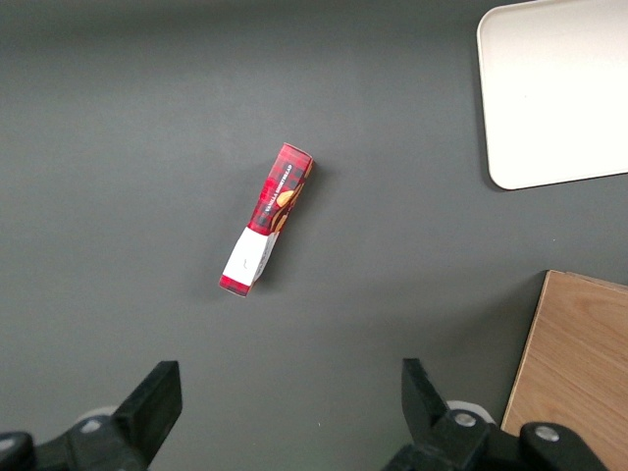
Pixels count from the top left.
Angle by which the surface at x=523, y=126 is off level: 0°
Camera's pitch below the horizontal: 83°
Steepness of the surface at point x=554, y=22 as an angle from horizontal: 0°
